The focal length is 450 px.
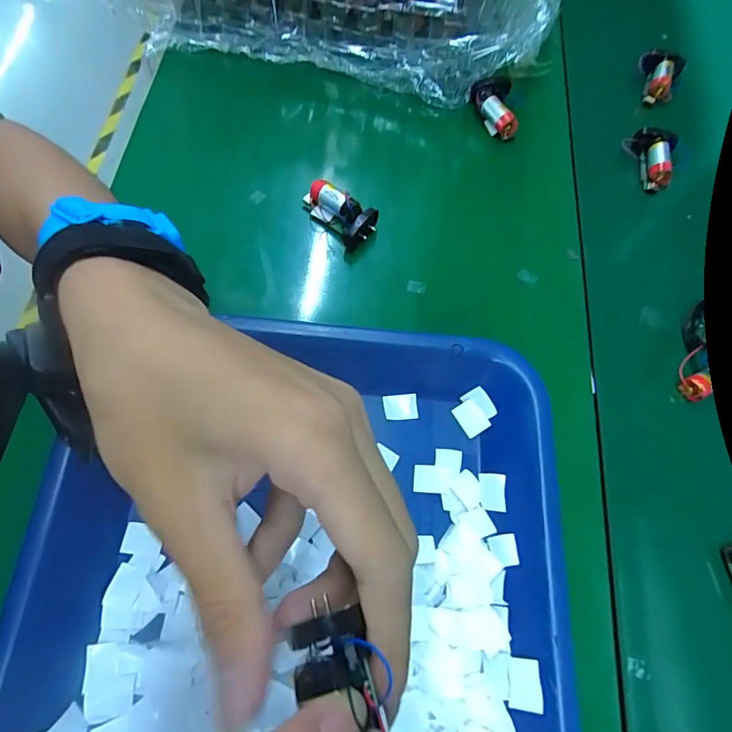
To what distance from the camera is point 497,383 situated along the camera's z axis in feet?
0.857

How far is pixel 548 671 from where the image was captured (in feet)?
0.665

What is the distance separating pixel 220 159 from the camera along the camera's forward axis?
0.475 metres

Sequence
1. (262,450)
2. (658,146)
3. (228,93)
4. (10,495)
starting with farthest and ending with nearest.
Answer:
1. (228,93)
2. (658,146)
3. (10,495)
4. (262,450)

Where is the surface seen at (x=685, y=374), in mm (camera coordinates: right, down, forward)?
(213, 6, 297)

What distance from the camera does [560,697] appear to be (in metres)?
0.196

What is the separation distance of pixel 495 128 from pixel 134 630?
40.9 cm

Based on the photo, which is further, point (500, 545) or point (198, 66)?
point (198, 66)

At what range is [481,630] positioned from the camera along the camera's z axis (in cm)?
22.4

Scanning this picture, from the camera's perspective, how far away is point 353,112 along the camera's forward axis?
1.314 feet

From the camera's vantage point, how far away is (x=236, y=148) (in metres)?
0.462

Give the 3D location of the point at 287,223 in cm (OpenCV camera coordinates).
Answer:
(-9.3, -16.9, 52.7)

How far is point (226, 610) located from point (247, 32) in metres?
0.416

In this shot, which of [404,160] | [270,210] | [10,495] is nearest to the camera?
[10,495]

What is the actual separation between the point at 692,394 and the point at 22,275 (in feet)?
1.572

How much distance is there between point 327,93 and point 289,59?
39mm

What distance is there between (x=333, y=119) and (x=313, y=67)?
0.163ft

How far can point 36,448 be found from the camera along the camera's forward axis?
25.6 centimetres

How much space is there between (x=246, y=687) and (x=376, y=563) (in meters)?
0.046

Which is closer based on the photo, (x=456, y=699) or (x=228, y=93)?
(x=456, y=699)

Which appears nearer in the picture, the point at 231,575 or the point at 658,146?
the point at 231,575

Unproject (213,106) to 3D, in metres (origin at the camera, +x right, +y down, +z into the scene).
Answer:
(-0.144, -0.245, 0.420)

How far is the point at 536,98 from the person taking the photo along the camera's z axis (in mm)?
396
